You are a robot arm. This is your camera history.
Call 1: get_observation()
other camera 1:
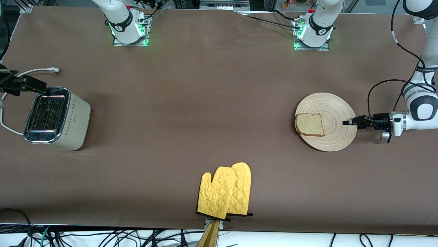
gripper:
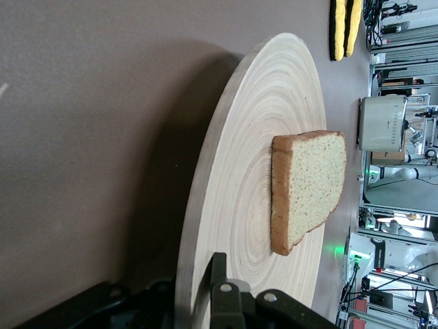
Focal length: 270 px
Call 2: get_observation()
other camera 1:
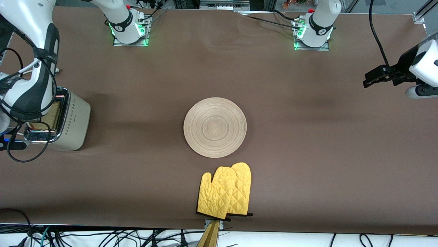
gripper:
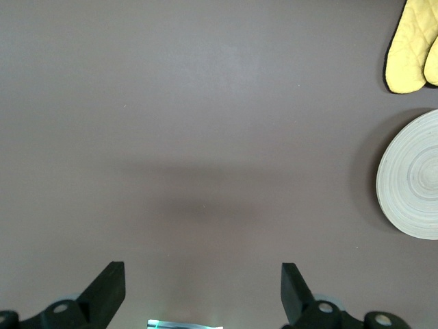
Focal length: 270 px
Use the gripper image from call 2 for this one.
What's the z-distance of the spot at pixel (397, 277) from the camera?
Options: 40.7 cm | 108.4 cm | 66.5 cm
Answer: 66.5 cm
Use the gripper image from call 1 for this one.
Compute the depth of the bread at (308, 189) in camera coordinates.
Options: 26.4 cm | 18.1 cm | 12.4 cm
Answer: 26.4 cm
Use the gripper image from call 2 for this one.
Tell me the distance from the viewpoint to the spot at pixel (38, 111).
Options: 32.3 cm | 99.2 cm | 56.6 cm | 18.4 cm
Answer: 56.6 cm
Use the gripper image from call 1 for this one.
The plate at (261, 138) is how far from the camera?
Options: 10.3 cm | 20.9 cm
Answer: 20.9 cm
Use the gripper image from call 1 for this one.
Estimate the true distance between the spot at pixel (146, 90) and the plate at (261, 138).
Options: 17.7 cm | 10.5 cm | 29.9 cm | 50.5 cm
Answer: 10.5 cm
